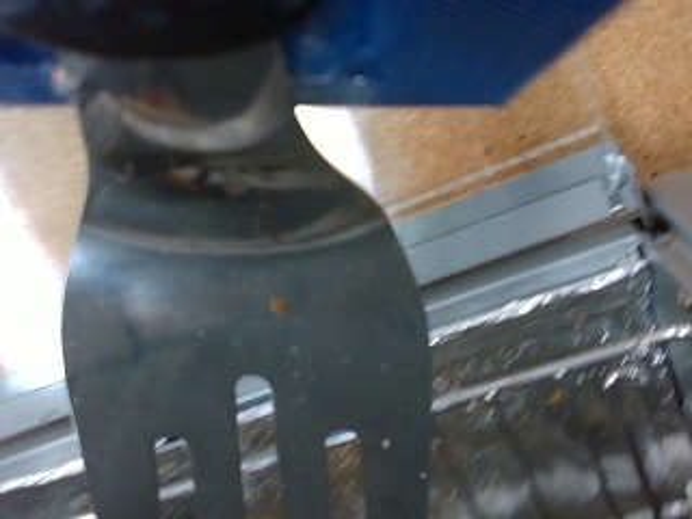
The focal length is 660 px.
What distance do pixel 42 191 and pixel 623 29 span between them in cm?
25.6

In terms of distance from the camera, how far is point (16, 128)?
290 millimetres

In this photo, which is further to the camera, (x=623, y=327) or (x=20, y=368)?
(x=20, y=368)

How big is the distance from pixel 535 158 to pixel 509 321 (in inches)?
3.67

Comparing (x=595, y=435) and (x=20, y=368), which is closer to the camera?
(x=595, y=435)

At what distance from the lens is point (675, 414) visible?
243mm

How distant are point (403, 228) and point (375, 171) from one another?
6.6 centimetres

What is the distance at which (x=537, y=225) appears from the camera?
0.216 m

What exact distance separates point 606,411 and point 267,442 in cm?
12.4

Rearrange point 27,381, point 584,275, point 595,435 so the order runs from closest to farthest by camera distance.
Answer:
1. point 584,275
2. point 595,435
3. point 27,381

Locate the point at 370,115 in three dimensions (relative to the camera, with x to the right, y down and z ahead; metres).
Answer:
(0.006, -0.059, 0.275)

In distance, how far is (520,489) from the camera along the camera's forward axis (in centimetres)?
26.1

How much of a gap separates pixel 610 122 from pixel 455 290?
109 mm

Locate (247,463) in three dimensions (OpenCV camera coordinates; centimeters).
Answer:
(-3.9, 7.4, 23.8)

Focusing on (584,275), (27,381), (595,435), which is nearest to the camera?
(584,275)

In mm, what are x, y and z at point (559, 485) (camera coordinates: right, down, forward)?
(79, 89, 259)

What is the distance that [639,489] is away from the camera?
0.833ft

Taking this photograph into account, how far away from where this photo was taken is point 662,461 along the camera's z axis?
0.251 metres

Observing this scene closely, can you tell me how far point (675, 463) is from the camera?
250mm

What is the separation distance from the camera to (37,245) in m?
0.312

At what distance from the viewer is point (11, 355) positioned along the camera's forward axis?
0.303 metres

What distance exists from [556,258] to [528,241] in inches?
0.44

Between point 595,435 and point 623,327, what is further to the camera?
point 595,435
